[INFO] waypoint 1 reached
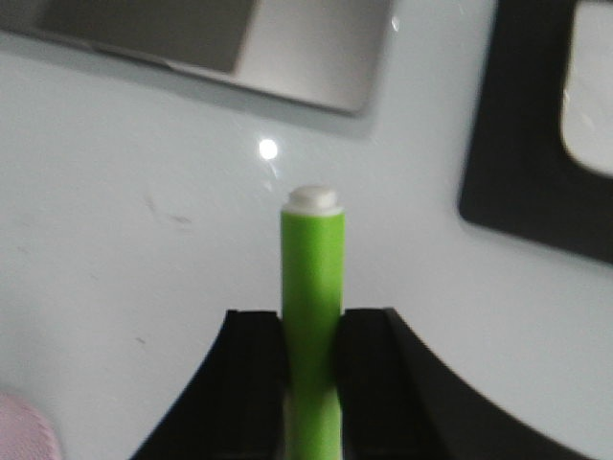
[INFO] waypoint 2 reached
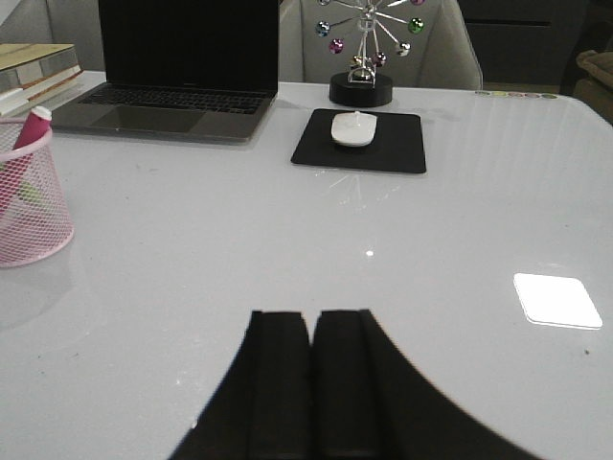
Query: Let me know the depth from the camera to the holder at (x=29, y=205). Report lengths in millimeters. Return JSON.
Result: {"result_mm": 384}
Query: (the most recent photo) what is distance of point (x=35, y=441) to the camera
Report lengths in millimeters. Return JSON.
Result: {"result_mm": 265}
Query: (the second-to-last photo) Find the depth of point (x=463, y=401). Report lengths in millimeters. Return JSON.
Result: {"result_mm": 78}
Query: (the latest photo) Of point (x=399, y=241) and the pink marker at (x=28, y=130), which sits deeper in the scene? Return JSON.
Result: {"result": "point (x=399, y=241)"}
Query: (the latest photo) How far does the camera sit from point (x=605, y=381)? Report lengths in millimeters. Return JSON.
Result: {"result_mm": 306}
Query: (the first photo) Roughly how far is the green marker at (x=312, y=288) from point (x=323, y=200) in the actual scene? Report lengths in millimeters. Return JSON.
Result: {"result_mm": 19}
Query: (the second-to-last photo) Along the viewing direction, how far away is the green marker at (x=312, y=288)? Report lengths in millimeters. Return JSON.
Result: {"result_mm": 101}
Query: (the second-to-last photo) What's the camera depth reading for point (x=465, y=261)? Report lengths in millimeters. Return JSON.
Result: {"result_mm": 262}
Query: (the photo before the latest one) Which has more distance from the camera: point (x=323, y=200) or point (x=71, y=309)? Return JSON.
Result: {"result": "point (x=71, y=309)"}
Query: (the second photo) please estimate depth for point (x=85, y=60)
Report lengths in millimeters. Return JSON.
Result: {"result_mm": 1187}
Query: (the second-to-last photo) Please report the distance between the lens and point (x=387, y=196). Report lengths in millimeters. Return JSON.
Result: {"result_mm": 276}
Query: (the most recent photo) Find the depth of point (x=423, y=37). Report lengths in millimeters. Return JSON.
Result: {"result_mm": 969}
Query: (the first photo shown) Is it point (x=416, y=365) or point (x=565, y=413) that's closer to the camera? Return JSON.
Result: {"result": "point (x=416, y=365)"}
